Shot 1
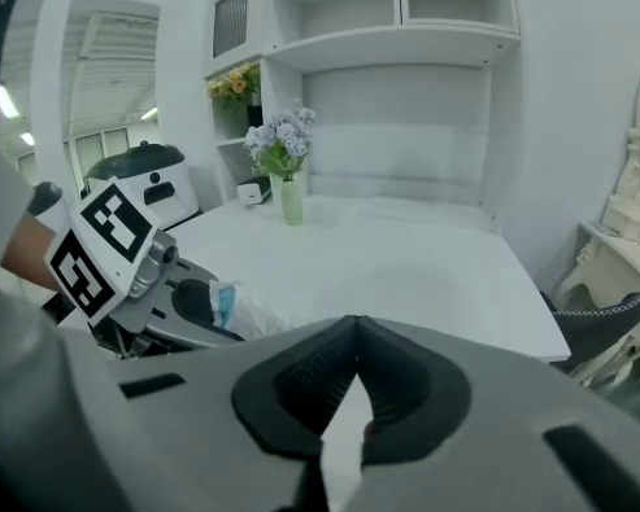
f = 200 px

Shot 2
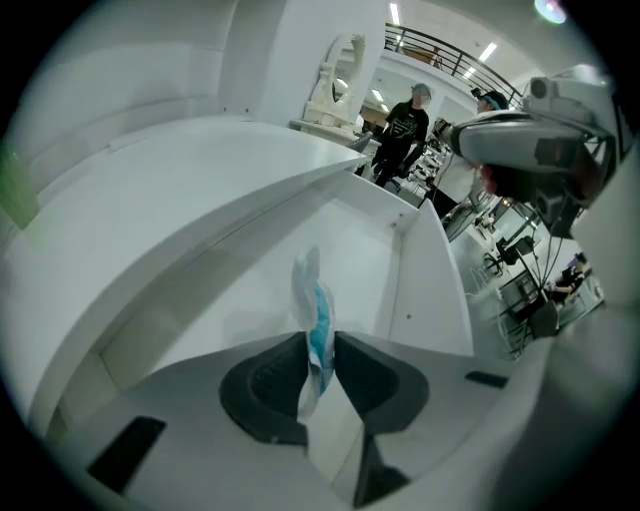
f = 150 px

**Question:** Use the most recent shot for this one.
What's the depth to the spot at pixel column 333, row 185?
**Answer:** Roughly 15.1 inches.

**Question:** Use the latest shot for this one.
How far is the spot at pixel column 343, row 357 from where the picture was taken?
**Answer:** 3.2 inches.

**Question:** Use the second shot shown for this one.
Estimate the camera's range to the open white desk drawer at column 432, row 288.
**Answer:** It's about 6.2 inches away.

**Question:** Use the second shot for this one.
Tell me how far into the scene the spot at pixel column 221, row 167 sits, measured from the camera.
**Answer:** Estimated at 4.0 inches.

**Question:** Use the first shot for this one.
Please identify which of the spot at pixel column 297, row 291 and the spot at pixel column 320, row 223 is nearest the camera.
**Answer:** The spot at pixel column 297, row 291 sits closer.

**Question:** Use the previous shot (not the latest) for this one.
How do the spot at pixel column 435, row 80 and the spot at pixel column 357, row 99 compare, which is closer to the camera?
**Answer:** Looks like the spot at pixel column 435, row 80.

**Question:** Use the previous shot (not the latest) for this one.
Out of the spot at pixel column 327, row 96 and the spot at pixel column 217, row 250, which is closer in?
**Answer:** Looks like the spot at pixel column 217, row 250.

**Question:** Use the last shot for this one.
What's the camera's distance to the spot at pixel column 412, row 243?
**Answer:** Maybe 11.4 inches.

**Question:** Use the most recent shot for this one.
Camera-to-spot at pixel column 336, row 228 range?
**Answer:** The depth is 12.3 inches.

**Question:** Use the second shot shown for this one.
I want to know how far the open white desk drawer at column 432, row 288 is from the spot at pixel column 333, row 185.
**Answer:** They're about 13.4 inches apart.

